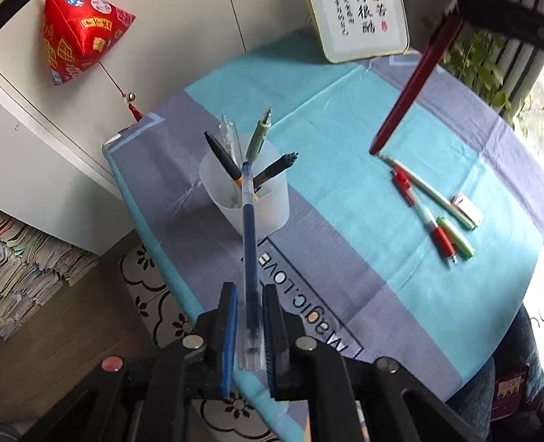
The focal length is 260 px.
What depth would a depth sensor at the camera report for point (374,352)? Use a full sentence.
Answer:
The z-distance from the camera to point (374,352) is 23.3 cm.
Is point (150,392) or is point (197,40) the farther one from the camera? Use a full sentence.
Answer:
From the camera's viewpoint, the farther of point (150,392) and point (197,40) is point (197,40).
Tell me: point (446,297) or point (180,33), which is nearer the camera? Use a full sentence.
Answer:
For point (446,297) versus point (180,33), closer to the camera is point (446,297).
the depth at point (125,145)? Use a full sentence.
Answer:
Point (125,145) lies at roughly 37.2 cm from the camera.
